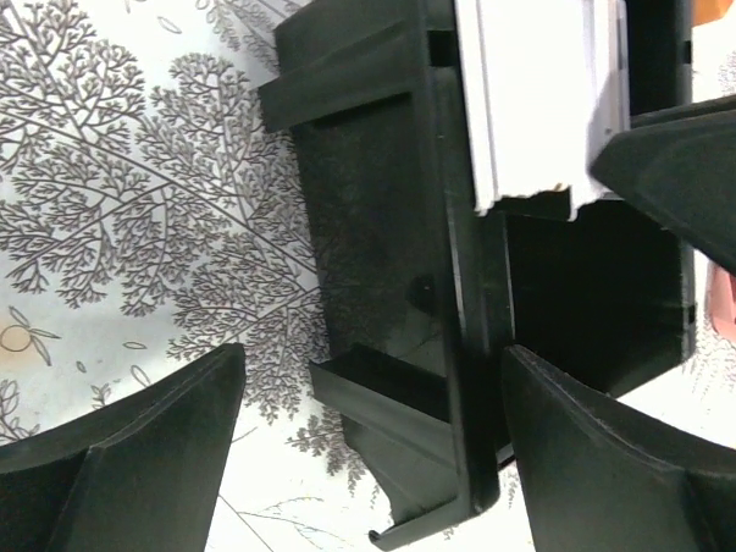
The 3D distance between the box near [386, 232] and point [125, 126] comes to 0.08 meters.
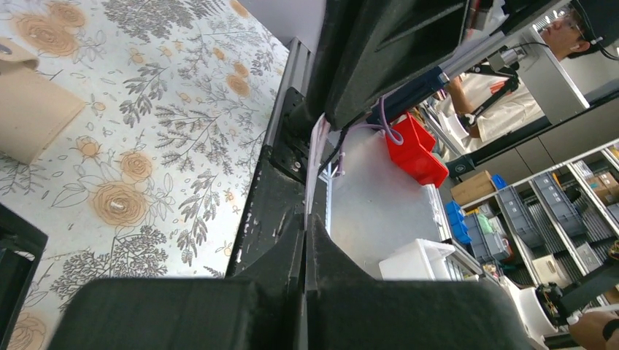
The 3D distance between point [553, 156] and the card holder near [33, 114] comes to 4.69 meters.
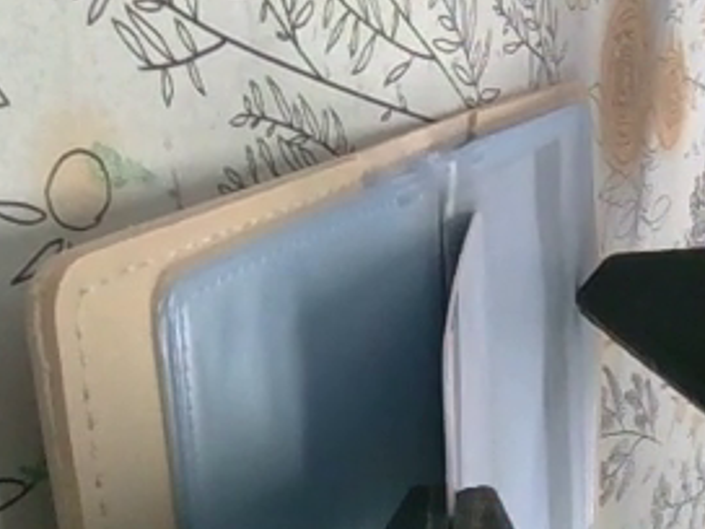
The 3D distance between the card near [454, 359] and point [198, 328] comes to 0.07 meters.
